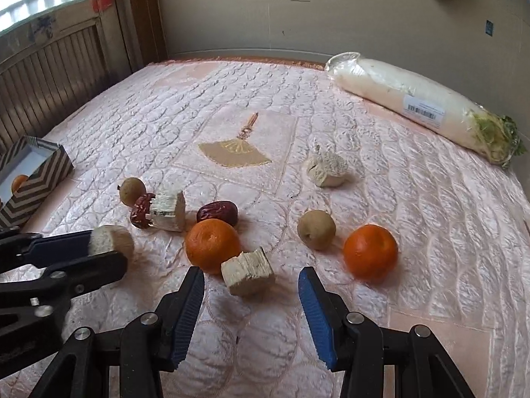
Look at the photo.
- Pushing the tan fruit near x=316, y=229 away from the orange near x=212, y=241: right or left, camera view?
Options: right | left
- right
- If the arm must stay on the far side of the tan fruit near x=316, y=229 from the orange near x=212, y=241, which side of the tan fruit near x=316, y=229 should it be on, left or right?
Options: right | left
- right
